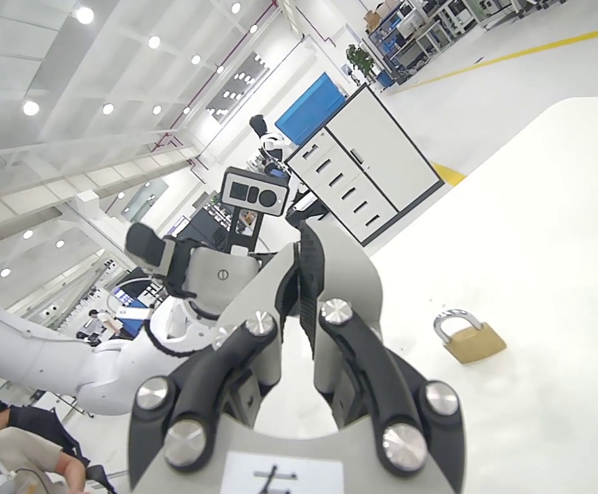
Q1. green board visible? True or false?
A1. False.

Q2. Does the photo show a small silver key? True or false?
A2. False.

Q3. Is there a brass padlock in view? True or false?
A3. True.

